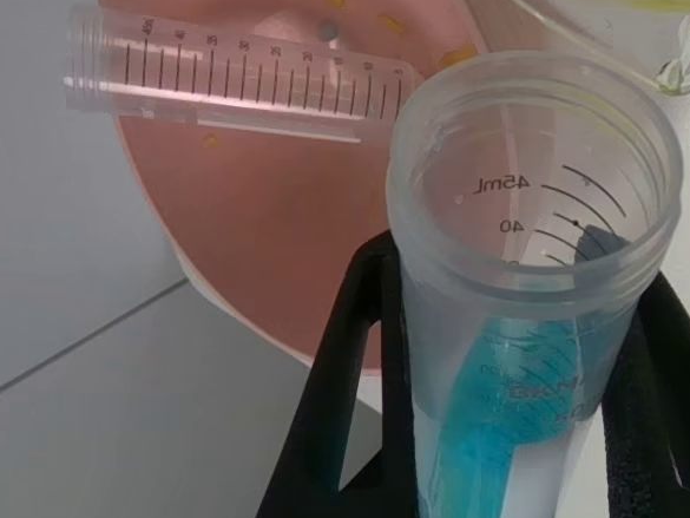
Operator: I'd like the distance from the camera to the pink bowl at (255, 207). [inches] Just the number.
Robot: 11.0
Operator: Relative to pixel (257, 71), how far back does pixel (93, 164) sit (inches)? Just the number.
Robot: 4.7
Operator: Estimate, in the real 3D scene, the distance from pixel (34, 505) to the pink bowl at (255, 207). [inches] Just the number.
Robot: 9.5
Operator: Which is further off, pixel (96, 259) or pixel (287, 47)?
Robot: pixel (96, 259)
